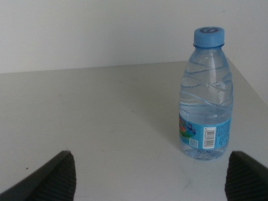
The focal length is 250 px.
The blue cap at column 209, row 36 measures 0.032 metres across.
